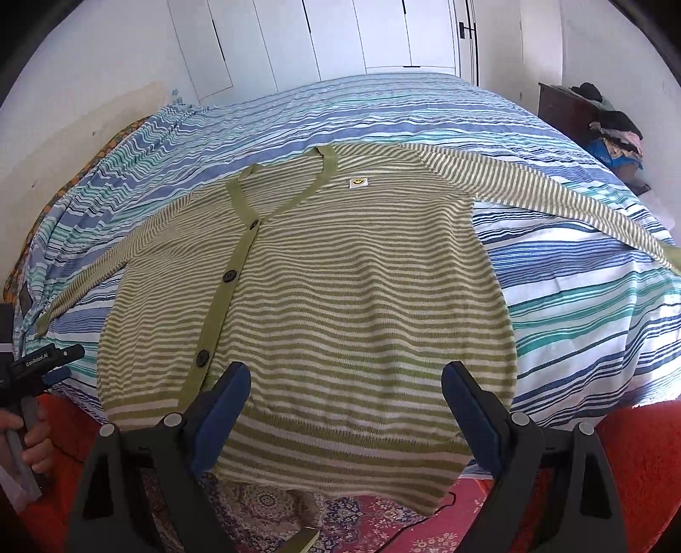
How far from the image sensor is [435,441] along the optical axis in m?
0.12

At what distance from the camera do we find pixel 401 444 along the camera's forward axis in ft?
0.42

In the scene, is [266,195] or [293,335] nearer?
[293,335]

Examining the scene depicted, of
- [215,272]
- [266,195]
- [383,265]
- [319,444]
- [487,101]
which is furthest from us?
[487,101]

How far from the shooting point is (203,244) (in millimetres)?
303

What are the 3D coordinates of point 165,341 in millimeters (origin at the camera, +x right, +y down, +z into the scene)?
(-167, 60, 204)

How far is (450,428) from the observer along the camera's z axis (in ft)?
0.41

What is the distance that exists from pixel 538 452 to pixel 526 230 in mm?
239

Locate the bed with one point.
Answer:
[575,272]

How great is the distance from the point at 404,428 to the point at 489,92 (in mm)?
1240

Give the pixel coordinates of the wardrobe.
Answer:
[340, 33]

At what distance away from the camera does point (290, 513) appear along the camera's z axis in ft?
1.37

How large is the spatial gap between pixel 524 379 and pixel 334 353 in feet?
0.41

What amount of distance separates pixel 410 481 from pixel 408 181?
323mm

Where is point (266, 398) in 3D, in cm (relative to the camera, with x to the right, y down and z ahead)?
(-4.8, 7.8, 15.2)

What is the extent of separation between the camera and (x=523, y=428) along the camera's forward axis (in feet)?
0.19

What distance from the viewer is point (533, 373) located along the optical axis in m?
0.12

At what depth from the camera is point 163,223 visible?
0.41 meters

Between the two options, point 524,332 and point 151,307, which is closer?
point 524,332
